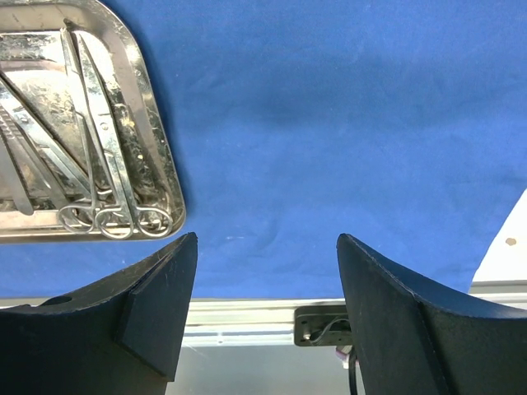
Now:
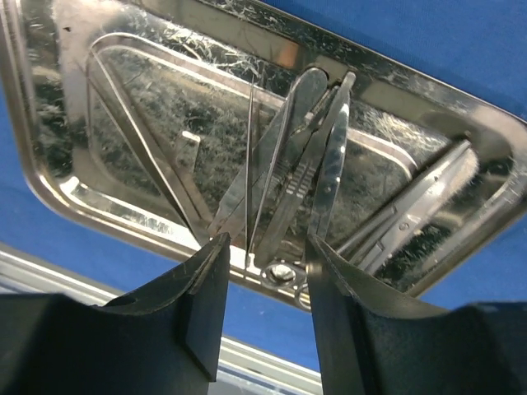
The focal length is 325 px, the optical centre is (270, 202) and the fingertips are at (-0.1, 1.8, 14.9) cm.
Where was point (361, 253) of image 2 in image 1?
[104, 167]
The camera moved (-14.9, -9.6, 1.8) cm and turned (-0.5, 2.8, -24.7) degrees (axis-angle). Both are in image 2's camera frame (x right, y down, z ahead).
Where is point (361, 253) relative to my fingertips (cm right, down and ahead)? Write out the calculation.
Match in image 1: (104, 167)
Lens distortion: small
Without the rotation = (104, 167) rotated by (0.5, -2.8, 24.7) degrees = (115, 92)
Shift in x = 115 - 361 = -246 px
Pixels from centre = 115 - 270 = -155 px
Depth = (focal length · move right - pixels from centre · move ahead) / shift = (325 · (-14.9) - (-155) · 1.8) / (-246) = (-4842.5 - (-279)) / (-246) = -4563.5 / (-246) = 18.6 cm
Right of the camera = (x - centre x) · depth / focal length = (361 - 270) · 18.6 / 325 = 5.2 cm
Down from the camera = (y - centre y) · depth / focal length = (253 - 202) · 18.6 / 325 = 2.9 cm
From the fingertips = (right, down, depth) - fingertips = (5.2, 2.9, 18.6) - (-0.1, 1.8, 14.9) = (5.3, 1.1, 3.7) cm
Between the fingers? no
